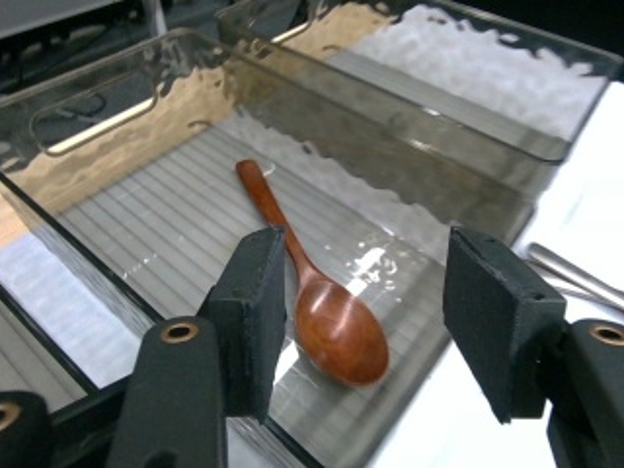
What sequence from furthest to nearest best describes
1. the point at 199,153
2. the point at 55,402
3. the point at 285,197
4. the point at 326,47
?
the point at 326,47 → the point at 199,153 → the point at 285,197 → the point at 55,402

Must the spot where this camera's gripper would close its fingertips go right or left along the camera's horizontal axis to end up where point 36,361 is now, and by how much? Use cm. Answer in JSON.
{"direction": "left", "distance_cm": 15.6}

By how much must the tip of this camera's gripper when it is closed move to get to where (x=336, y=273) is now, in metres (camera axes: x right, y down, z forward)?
(0.001, 0.017, 0.145)

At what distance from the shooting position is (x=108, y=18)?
1.822 metres

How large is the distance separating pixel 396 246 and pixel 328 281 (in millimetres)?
59

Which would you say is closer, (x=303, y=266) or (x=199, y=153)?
(x=303, y=266)

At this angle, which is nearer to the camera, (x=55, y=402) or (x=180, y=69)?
(x=55, y=402)

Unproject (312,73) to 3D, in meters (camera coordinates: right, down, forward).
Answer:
(0.001, -0.107, 0.280)

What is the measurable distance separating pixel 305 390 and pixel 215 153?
19.3 centimetres

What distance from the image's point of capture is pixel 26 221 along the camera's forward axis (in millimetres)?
263

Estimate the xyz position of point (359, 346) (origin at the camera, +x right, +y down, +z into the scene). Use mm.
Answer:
(24, 55, 208)

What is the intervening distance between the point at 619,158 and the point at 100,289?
15.19 inches

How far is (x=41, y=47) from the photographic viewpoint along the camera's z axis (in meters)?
1.684

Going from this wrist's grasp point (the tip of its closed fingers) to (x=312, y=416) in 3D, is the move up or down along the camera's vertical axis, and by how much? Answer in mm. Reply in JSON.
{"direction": "down", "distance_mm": 81}

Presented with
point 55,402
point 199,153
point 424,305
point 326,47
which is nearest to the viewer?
point 55,402

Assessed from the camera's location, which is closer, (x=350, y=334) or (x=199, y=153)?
(x=350, y=334)

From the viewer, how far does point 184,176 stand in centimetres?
31.0

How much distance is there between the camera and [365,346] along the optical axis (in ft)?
0.684

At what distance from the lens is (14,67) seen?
1.588 m

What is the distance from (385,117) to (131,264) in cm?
17.9

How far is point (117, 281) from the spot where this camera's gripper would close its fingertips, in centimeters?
10.3

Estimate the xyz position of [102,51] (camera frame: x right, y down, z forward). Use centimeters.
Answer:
(-82.2, -71.7, 168.9)

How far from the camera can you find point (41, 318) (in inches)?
9.34

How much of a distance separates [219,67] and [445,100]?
203mm

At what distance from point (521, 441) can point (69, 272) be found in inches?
10.39

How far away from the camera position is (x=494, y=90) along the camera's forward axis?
36.1 centimetres

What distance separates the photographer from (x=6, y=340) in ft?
0.750
